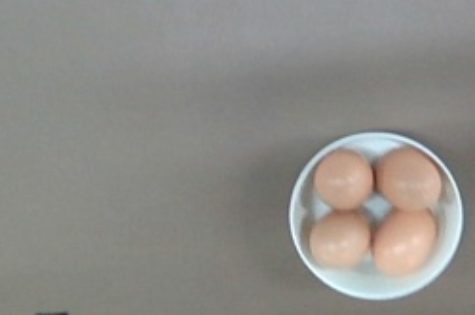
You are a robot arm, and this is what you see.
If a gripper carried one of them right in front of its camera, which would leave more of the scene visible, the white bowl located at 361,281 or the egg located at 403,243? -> The egg.
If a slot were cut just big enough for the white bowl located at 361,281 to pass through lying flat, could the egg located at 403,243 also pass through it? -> Yes.
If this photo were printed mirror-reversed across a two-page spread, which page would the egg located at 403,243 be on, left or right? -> Left.
